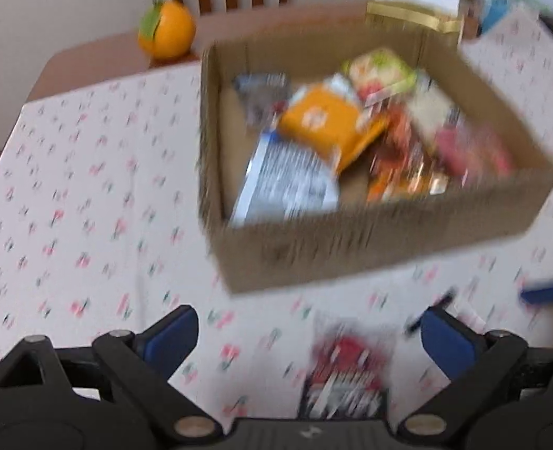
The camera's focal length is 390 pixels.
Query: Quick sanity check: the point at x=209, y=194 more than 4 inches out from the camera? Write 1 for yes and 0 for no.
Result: 1
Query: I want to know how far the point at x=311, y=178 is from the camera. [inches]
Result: ~11.7 inches
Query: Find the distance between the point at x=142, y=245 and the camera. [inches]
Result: ~11.8 inches
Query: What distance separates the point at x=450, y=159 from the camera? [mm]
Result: ~272 millimeters
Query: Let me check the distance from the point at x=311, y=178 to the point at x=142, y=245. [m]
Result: ~0.144 meters
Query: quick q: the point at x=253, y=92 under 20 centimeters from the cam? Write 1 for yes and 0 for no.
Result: 0
